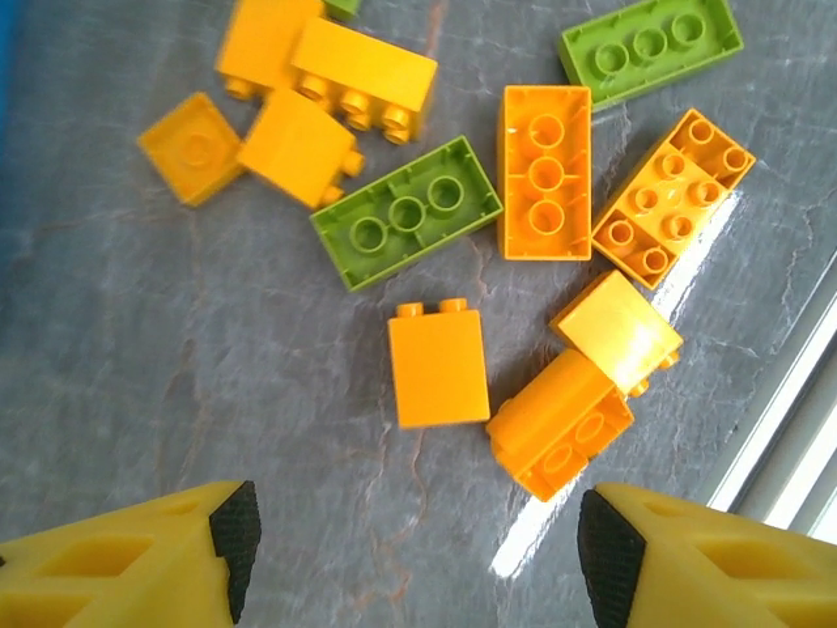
Measured horizontally, which is nearer the right border of the photo: the hollow orange brick seen at (658, 212) or the green brick seen at (440, 196)?
the hollow orange brick
To keep a tool well away from the green brick seen at (440, 196), on which side of the hollow orange brick seen at (658, 212) should it wait, right or left in the image?
right
